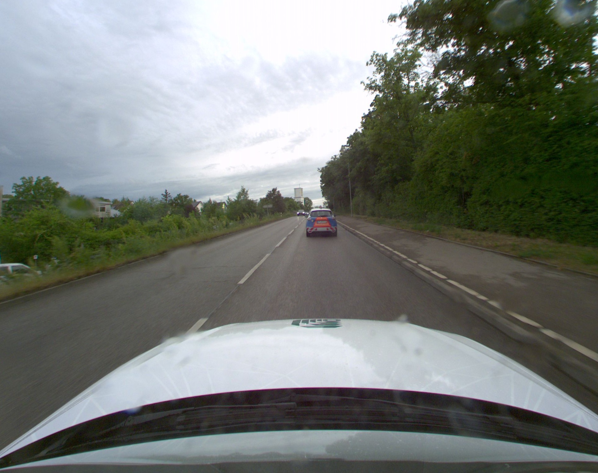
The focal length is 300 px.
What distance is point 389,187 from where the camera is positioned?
26.0 meters

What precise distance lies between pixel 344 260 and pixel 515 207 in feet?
19.9

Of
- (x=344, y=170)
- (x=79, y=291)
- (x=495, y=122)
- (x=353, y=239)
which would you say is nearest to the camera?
(x=79, y=291)

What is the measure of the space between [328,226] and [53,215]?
34614 millimetres

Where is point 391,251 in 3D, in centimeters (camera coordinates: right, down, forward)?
(286, 45, 922)

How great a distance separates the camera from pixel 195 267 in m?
8.53

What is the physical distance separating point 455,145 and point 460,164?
2.27 meters

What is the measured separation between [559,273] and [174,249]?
1154 centimetres

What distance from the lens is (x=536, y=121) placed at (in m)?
7.95

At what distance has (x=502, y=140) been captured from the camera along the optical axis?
414 inches

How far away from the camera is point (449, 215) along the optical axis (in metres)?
14.4

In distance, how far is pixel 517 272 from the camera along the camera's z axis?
5.62m

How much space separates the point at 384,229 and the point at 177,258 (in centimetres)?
1116

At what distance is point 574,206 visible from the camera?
7252 millimetres

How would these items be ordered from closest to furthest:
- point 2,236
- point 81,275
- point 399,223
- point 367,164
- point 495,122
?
point 81,275, point 495,122, point 399,223, point 367,164, point 2,236

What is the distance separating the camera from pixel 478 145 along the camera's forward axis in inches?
453

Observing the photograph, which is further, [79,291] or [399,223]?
[399,223]

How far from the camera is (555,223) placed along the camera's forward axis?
789 cm

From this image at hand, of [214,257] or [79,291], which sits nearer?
[79,291]

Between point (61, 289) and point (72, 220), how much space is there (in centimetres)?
3520

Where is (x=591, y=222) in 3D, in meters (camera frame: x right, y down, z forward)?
(7.02, -0.32, 6.87)

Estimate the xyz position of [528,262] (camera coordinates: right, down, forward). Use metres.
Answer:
(4.89, 0.54, 6.26)

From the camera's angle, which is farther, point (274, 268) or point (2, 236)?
point (2, 236)
